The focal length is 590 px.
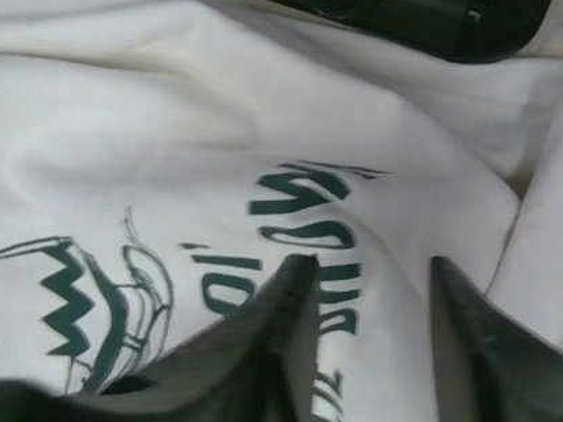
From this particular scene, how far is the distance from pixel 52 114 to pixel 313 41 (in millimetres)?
106

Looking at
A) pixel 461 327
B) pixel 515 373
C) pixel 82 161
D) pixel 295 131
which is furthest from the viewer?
pixel 82 161

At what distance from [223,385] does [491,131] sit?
17.2 centimetres

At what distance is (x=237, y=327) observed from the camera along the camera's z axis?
0.328ft

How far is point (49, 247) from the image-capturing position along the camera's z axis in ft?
0.87

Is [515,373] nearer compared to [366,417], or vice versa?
[515,373]

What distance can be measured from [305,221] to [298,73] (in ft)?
0.18

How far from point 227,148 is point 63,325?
4.19 inches

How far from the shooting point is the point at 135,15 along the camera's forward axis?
23.5 centimetres

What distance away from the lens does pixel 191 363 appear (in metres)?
0.09

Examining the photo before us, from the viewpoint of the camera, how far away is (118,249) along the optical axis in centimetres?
25.1

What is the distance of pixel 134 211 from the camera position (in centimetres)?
24.5

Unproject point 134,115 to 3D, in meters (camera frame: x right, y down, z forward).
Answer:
(-0.056, -0.037, 0.241)

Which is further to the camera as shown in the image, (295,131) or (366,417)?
(295,131)

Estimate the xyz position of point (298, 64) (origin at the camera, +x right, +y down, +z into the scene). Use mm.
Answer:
(7, -54, 218)

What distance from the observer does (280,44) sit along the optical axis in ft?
0.73

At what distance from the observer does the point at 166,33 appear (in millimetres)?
232

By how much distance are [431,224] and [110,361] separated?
150 millimetres

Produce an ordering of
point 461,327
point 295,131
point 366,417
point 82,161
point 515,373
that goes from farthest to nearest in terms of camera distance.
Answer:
point 82,161, point 295,131, point 366,417, point 461,327, point 515,373

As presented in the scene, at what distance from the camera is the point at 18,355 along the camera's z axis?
0.28 metres

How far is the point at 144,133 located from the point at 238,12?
0.06 metres

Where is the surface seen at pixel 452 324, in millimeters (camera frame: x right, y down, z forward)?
(31, 21, 106)

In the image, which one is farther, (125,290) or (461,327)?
(125,290)
